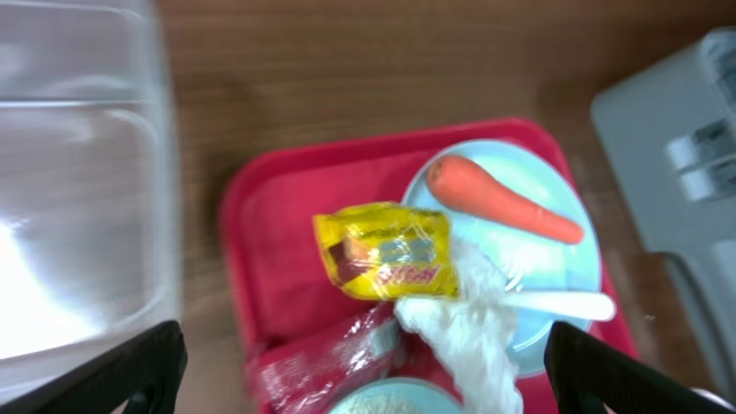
does the gripper need to shift left to line up with the white spoon
[A] No
[B] Yes
[A]
Is it a move to the right to line the TCP up with the red serving tray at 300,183?
[A] No
[B] Yes
[A]
Which would be closer to the fingertips, the light blue plate at 545,265 or the yellow wrapper?
[A] the yellow wrapper
[B] the light blue plate
[A]
